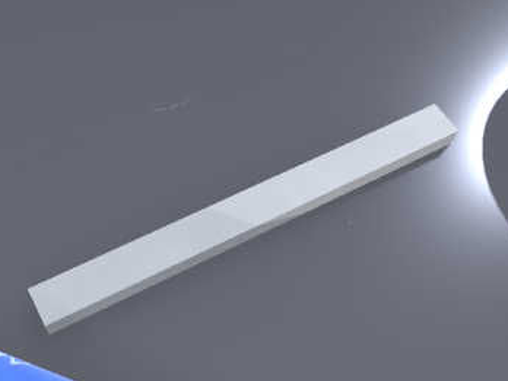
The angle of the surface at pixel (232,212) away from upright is 90°.
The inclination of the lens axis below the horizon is 57°.
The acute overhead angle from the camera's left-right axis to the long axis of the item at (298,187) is 31°.
